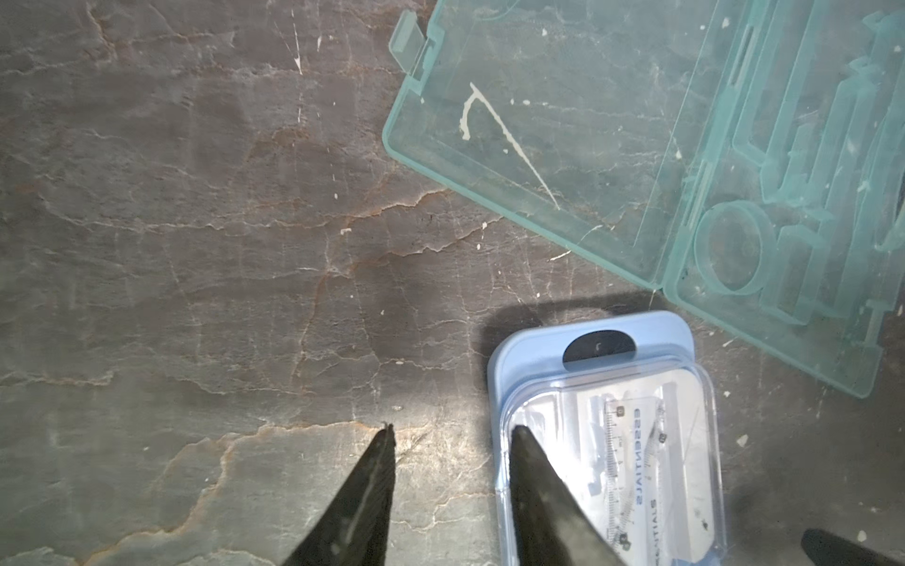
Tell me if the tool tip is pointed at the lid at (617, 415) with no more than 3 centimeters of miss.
No.
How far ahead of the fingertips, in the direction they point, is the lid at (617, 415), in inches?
1.3
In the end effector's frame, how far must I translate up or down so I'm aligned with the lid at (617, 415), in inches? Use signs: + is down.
1.0
